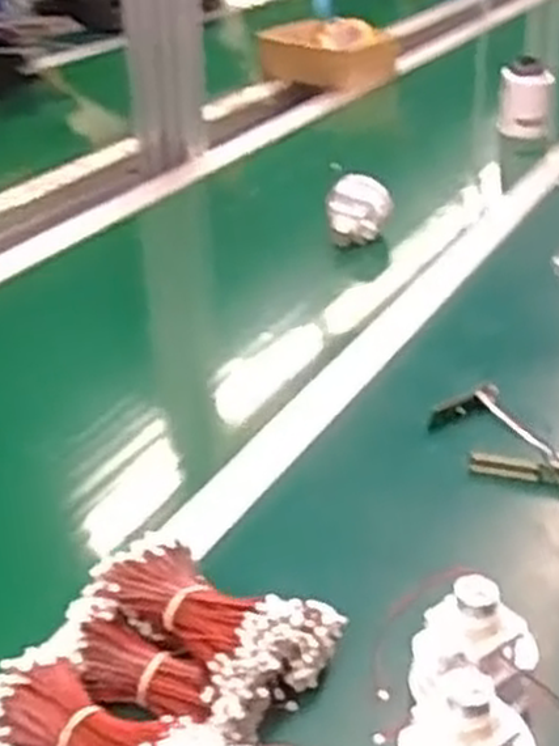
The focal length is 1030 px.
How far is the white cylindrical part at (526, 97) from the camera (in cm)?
166.1
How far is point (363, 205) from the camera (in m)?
1.214
